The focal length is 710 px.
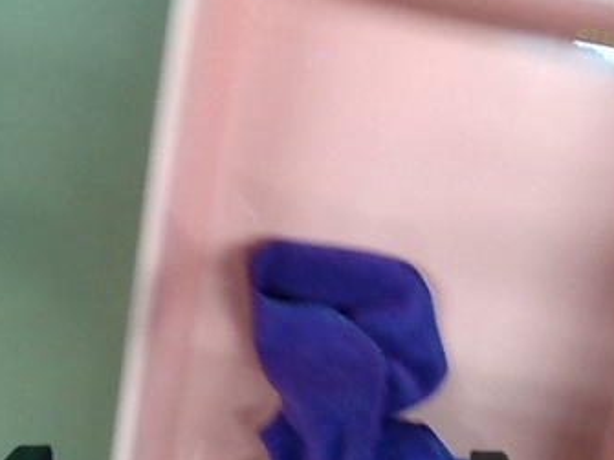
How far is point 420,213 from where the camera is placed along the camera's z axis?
0.34m

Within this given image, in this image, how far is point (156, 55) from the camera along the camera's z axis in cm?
32.2

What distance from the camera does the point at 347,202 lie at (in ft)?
1.10

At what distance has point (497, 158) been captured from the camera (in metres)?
0.33

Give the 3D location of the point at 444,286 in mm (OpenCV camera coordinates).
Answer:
(67, 28, 347)

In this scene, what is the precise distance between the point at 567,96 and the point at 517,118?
0.079ft

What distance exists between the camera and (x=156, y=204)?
0.778 ft

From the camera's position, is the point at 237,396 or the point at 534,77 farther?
the point at 237,396

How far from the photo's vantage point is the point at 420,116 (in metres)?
0.32

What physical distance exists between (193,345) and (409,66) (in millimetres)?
172

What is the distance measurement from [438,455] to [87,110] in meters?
0.23

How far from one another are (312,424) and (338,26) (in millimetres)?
176

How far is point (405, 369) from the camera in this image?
33.8 cm

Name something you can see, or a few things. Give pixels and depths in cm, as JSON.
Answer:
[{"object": "bin floor", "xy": [532, 222], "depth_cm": 33.7}]

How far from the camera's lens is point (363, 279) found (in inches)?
13.04

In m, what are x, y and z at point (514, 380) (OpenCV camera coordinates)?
(0.105, 0.076, 0.361)

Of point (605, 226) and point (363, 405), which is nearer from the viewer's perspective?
point (363, 405)

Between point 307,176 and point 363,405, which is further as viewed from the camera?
point 307,176
